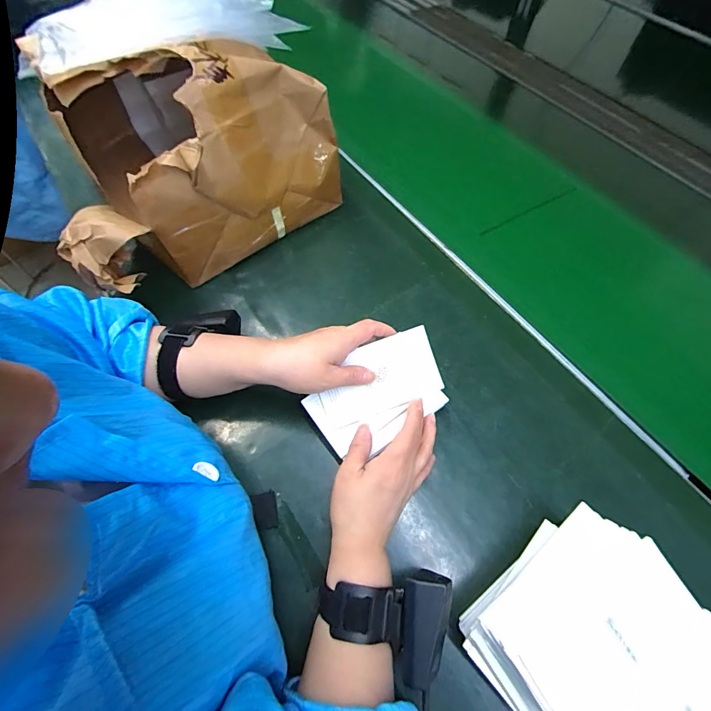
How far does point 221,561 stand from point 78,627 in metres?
0.091

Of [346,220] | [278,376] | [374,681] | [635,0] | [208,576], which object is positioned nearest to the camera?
[208,576]

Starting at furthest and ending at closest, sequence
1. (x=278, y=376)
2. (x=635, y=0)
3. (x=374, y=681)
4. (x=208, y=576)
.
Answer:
(x=635, y=0) > (x=278, y=376) > (x=374, y=681) > (x=208, y=576)

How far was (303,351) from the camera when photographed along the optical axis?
33.7cm

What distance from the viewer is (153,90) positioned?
1.759 ft

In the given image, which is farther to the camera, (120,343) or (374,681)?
(120,343)

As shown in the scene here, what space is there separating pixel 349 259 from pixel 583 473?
0.357 meters

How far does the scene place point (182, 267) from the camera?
447mm

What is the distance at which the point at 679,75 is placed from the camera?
104.9 cm

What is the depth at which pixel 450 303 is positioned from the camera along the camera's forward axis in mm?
463

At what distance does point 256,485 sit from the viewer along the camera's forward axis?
0.372 meters

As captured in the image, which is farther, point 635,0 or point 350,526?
point 635,0

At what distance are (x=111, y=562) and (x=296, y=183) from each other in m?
0.425

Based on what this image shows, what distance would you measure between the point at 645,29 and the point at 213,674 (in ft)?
5.304

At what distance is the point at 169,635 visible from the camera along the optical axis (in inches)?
7.36

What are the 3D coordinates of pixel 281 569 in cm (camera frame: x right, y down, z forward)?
(-6.7, 19.2, 34.0)

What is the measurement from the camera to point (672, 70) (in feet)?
3.450

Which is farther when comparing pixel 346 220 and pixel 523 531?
pixel 346 220

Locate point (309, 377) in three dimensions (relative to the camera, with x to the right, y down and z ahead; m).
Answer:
(-0.041, 0.019, 0.336)

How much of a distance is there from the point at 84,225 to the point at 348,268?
0.286 meters

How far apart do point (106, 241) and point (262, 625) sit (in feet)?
1.220

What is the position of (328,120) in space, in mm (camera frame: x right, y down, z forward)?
(-31, -277, 447)

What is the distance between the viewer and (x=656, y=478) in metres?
0.365
